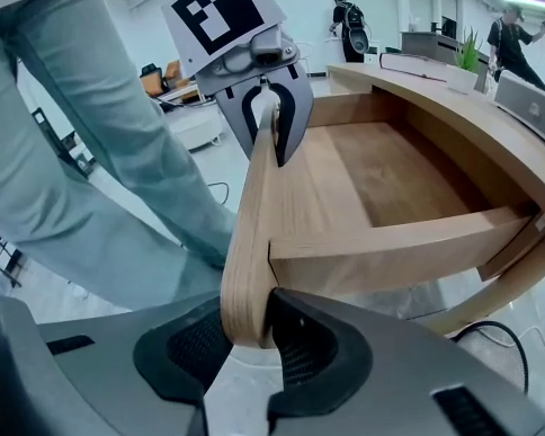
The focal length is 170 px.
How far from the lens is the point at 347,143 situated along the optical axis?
0.869 ft

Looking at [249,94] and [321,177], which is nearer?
[249,94]

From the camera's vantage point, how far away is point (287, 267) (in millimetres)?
114

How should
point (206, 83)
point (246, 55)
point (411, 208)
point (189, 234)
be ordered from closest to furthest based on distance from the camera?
1. point (246, 55)
2. point (206, 83)
3. point (411, 208)
4. point (189, 234)

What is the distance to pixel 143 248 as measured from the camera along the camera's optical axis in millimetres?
269

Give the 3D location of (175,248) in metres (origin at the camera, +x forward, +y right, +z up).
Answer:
(0.338, -0.214, -0.070)

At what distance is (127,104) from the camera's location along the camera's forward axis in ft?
0.620

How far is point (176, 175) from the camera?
1.015ft

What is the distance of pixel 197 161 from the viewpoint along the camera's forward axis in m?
1.066

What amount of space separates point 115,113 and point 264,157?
10.65 inches

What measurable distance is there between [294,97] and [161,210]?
1.111ft

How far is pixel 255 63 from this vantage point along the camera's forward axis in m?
0.122

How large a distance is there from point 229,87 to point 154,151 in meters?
0.209

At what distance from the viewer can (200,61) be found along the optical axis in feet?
0.330

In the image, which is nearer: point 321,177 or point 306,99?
point 306,99

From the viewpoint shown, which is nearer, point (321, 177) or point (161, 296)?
point (321, 177)

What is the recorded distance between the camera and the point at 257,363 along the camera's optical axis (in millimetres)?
357

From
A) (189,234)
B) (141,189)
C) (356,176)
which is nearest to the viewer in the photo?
(356,176)

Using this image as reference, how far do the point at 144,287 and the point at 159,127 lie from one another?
310 millimetres

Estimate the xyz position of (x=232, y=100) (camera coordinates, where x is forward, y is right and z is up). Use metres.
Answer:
(0.151, -0.040, 0.122)

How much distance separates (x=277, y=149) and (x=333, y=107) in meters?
0.209

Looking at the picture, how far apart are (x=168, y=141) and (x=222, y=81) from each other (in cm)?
21.1

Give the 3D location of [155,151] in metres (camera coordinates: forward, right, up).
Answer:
(0.259, -0.215, 0.123)
